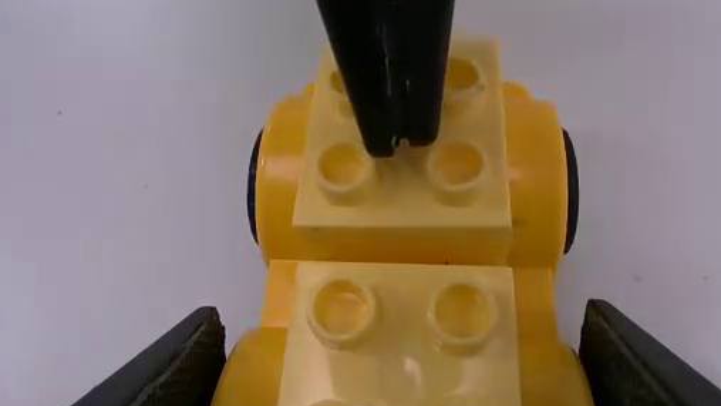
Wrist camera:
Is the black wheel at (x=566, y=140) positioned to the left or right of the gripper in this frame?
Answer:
right
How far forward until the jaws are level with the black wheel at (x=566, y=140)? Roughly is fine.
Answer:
roughly 2 cm
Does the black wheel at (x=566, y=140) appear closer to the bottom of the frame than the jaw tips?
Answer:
no
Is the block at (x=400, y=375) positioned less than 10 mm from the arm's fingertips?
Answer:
no
